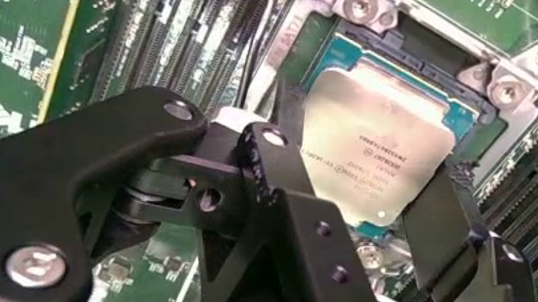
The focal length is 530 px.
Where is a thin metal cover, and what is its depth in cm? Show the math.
Pixel: (377, 139)
Opposite edges: (308, 96), (424, 185)
Span in the image = √((424 − 308)² + (185 − 96)²) = 146 px
Actual span ≈ 4.3 cm
Distance = focal length × actual span ÷ span in the image = 530 × 4.3 ÷ 146 = 15.6 cm
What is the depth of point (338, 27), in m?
0.14
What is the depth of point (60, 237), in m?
0.07
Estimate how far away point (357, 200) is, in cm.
15.7
